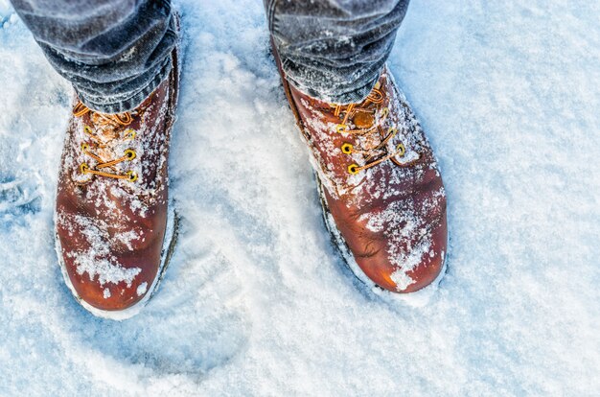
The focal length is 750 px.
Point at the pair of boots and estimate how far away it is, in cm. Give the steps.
Pixel: (346, 170)
Edges: (56, 210), (441, 181)
Apparent size = sqrt((441 - 56)**2 + (210 - 181)**2) = 386 px
Real size ~ 37.3 cm
Depth = focal length * real size / apparent size = 750 * 37.3 / 386 = 72.5 cm
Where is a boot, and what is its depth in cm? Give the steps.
Pixel: (117, 203)
Edges: (103, 316), (174, 50)
Apparent size = sqrt((174 - 103)**2 + (316 - 50)**2) = 275 px
Real size ~ 26.3 cm
Depth = focal length * real size / apparent size = 750 * 26.3 / 275 = 71.7 cm
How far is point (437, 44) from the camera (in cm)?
83.0
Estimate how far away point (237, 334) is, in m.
0.772
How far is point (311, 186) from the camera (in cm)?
79.3
